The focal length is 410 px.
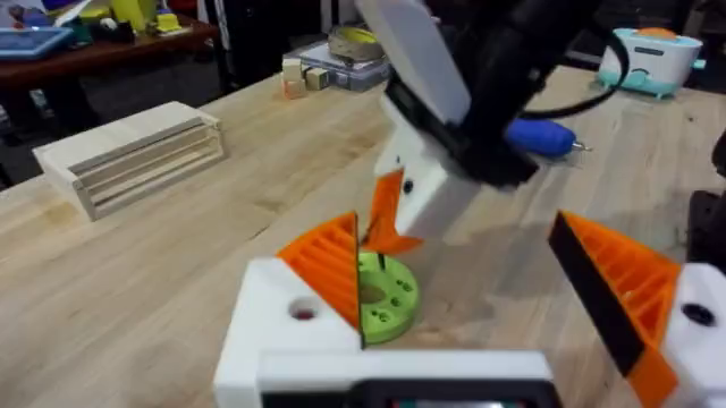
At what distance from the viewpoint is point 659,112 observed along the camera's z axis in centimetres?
67.6

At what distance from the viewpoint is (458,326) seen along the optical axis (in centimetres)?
34.4

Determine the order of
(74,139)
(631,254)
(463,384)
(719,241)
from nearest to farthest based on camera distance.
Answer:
1. (463,384)
2. (631,254)
3. (719,241)
4. (74,139)

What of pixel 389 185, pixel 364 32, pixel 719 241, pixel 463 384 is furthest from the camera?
pixel 364 32

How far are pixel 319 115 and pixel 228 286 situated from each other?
0.370 metres

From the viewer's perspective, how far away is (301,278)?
0.487 ft

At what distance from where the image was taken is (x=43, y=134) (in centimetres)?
239.8

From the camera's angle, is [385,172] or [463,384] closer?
[463,384]

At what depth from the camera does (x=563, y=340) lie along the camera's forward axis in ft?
1.096

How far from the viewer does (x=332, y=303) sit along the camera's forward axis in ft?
0.453

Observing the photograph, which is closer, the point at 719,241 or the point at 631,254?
the point at 631,254

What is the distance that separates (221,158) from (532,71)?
434mm

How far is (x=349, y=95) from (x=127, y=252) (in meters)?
0.456

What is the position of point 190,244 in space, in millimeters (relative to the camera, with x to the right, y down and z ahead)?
(-175, 37, 426)

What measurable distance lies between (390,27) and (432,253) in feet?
0.898

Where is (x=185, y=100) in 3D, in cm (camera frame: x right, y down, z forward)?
(-117.2, -72.5, 277.5)

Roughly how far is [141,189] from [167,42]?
1.103 m

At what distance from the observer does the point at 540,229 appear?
1.455 ft

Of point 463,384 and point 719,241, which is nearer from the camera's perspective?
point 463,384

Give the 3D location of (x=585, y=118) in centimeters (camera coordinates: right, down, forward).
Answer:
(36.0, -14.3, 65.7)

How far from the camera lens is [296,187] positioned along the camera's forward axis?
50.6 centimetres

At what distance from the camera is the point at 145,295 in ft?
1.223

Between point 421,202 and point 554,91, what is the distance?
0.626 metres
